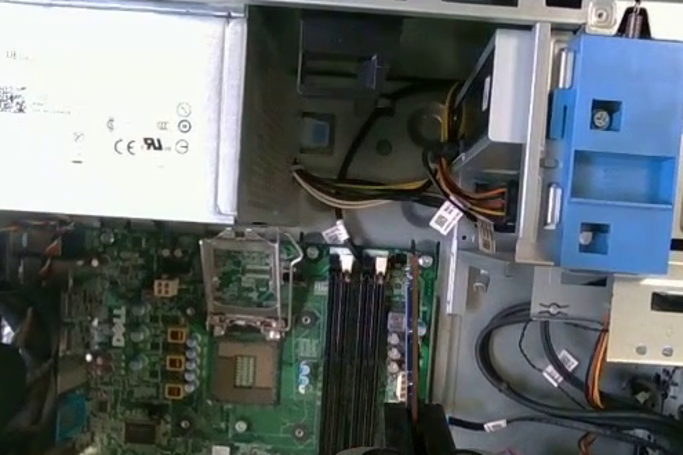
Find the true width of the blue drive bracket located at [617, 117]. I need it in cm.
4 cm.
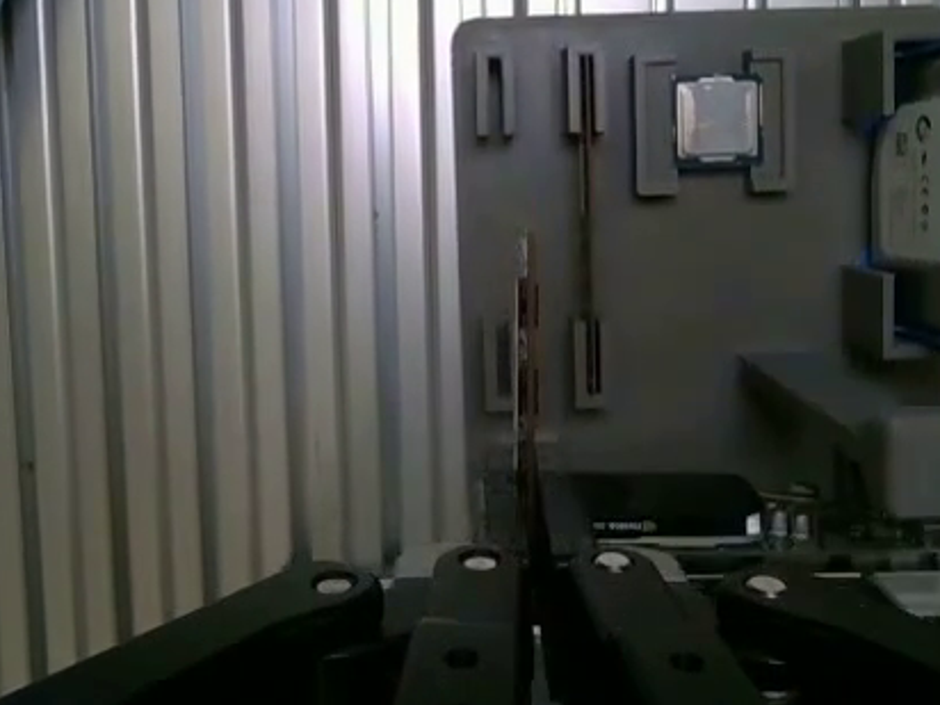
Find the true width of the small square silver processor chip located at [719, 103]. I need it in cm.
3 cm.
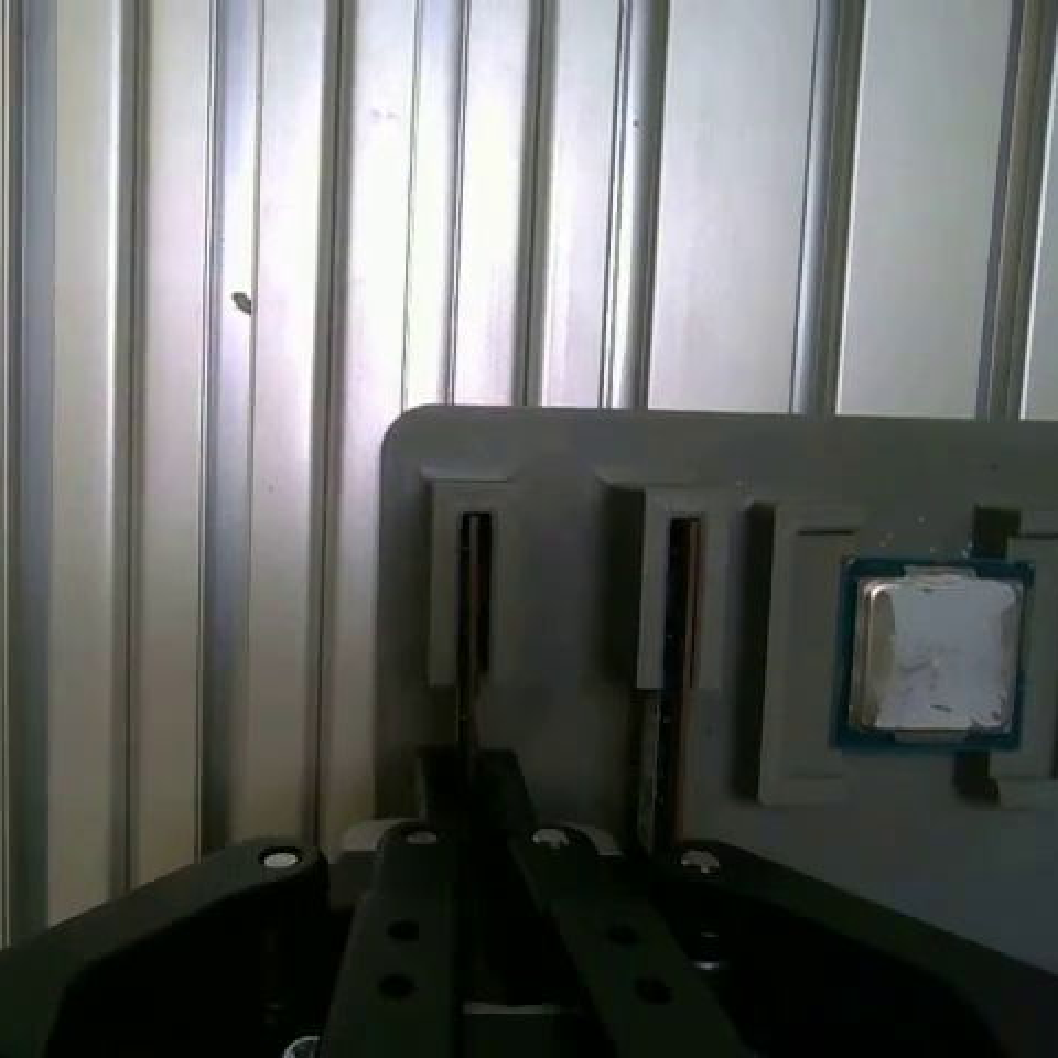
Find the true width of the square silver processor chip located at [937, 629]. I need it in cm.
3 cm.
